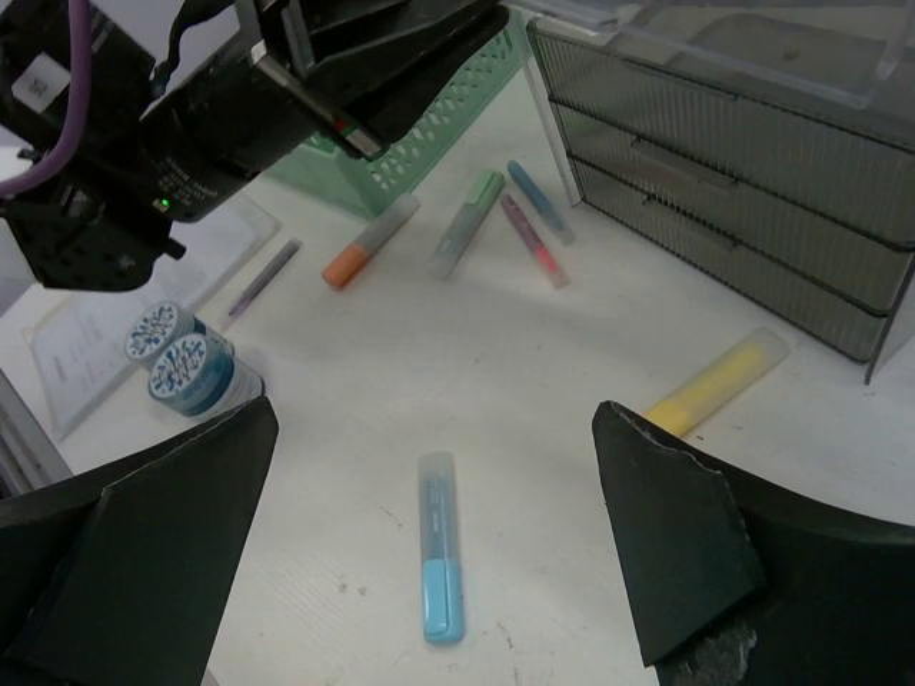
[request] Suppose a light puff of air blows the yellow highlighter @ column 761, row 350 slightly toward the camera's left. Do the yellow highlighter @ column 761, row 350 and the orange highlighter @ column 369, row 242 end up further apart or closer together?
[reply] closer together
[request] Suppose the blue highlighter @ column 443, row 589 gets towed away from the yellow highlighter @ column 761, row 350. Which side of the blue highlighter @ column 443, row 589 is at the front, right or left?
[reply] left
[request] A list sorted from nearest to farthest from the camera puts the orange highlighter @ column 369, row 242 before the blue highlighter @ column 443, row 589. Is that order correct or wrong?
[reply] wrong
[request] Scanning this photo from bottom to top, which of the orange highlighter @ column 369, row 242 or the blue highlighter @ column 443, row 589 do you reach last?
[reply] the orange highlighter
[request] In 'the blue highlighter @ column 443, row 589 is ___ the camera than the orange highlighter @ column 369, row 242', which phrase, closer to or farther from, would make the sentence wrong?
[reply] farther from
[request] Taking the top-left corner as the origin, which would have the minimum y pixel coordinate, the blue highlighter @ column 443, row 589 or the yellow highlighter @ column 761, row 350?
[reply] the yellow highlighter
